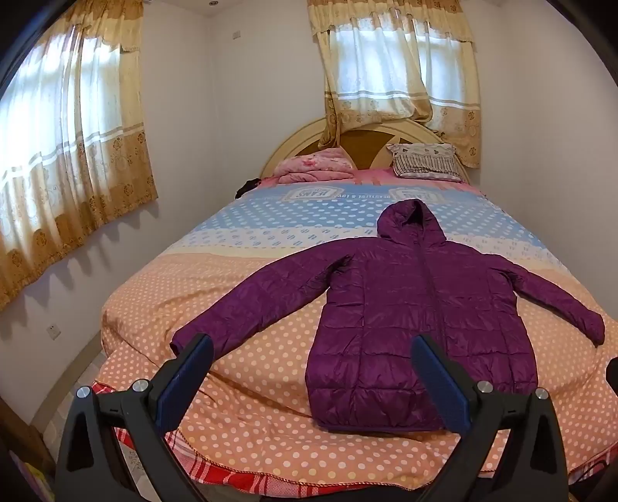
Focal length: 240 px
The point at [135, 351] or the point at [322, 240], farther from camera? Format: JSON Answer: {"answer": "point at [322, 240]"}
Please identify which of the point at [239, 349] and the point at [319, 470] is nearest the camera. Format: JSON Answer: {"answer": "point at [319, 470]"}
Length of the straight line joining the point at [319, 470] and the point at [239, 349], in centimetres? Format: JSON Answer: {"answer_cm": 26.2}
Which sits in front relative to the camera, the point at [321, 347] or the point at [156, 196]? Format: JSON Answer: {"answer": "point at [321, 347]"}
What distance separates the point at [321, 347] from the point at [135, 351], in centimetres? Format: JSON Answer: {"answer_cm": 42.9}
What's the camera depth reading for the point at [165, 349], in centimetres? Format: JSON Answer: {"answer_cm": 41.4}
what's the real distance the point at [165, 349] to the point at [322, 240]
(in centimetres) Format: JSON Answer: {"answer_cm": 54.6}
